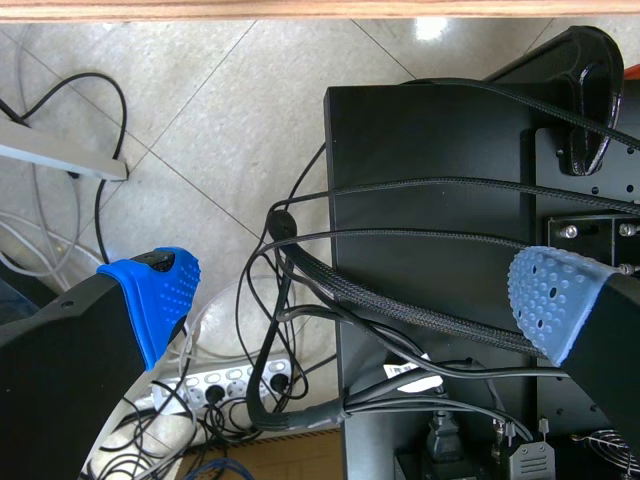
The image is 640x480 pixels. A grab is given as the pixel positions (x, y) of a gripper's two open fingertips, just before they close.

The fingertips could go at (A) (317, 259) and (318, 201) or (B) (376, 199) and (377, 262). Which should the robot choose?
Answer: B

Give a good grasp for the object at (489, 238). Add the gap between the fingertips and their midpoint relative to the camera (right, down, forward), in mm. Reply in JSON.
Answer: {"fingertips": [[402, 210], [402, 249]], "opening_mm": 26, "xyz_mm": [52, -11, 254]}

